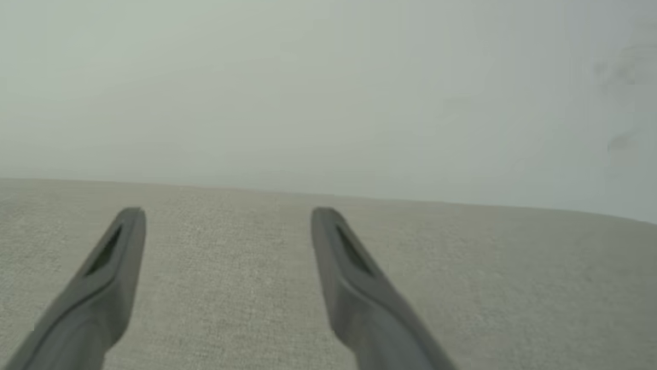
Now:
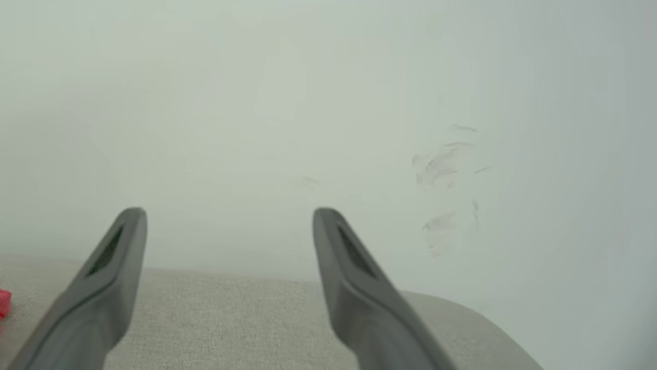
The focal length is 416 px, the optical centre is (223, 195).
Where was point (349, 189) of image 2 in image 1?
[512, 106]
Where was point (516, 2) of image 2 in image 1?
out of view
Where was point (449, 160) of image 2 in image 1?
[638, 64]
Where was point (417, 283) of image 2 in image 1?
[590, 210]
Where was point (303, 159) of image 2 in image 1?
[458, 76]
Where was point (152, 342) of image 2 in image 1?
hidden
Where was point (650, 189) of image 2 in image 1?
out of view
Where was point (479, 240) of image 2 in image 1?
out of view
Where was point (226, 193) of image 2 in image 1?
[371, 119]
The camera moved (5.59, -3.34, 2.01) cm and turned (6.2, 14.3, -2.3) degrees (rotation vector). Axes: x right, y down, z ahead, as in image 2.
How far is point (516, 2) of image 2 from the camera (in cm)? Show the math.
Same point in image 1: out of view, so can't triangulate
Estimated depth ≈ 53.6 cm
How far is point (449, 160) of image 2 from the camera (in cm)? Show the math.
Same point in image 1: (638, 64)
Lens distortion: too large to triangulate
Estimated depth ≈ 60.1 cm
